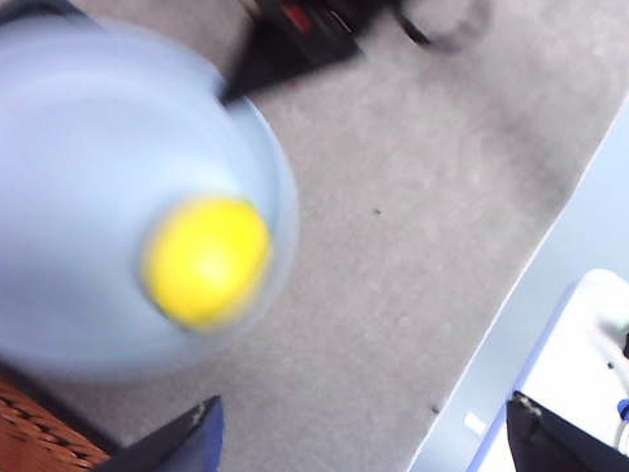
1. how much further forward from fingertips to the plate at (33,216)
177 mm
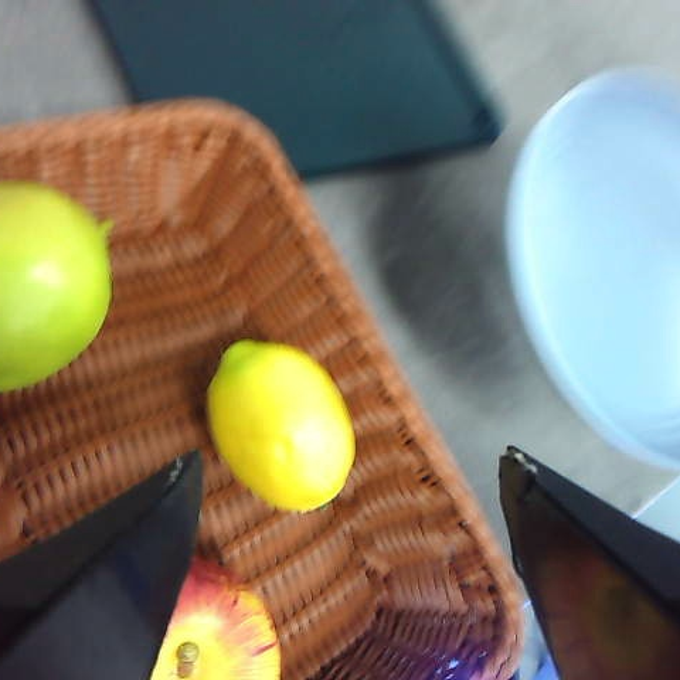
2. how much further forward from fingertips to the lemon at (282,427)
119 mm
